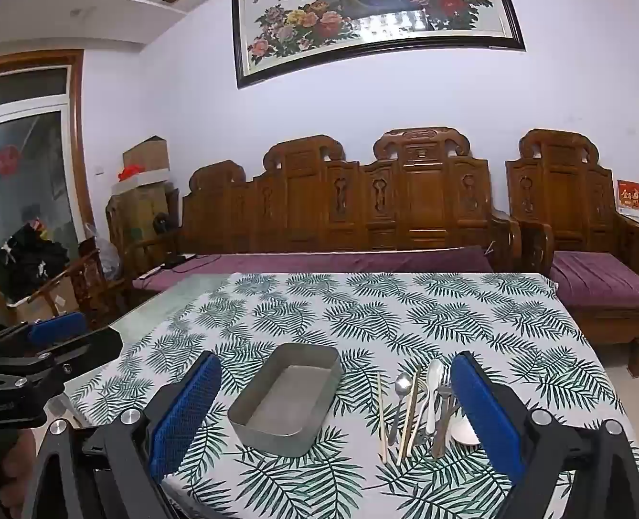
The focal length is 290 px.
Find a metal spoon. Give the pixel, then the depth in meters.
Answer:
(402, 395), 0.428 meters

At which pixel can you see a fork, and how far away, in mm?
(446,413), 366 mm

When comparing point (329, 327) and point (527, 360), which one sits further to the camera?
point (329, 327)

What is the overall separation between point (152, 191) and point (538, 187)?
2562mm

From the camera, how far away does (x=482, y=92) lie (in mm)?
1226

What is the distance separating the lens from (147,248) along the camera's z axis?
1.865m

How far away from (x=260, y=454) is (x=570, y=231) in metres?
1.677

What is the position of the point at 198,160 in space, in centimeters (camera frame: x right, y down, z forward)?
(-94.0, -77.3, 205.5)

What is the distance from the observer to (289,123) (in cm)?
170.4

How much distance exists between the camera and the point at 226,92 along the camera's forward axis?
1793 mm

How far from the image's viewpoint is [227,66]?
5.626 ft

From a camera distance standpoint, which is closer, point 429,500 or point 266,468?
point 429,500

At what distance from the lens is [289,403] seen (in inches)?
17.69

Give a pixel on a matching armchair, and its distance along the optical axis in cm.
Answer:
(572, 211), 111.8 cm

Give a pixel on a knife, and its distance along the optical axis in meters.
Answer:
(432, 386), 0.426 meters

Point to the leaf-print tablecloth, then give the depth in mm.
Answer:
[386,301], 754 mm

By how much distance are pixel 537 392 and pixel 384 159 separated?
1.415m

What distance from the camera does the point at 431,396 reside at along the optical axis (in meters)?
0.403

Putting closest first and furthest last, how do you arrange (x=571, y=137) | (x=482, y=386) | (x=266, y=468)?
(x=482, y=386) < (x=266, y=468) < (x=571, y=137)

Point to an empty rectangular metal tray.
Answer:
(285,399)

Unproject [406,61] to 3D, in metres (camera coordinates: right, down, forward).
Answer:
(0.465, -1.123, 1.329)

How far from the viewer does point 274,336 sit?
26.33 inches

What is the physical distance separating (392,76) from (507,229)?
108.0cm
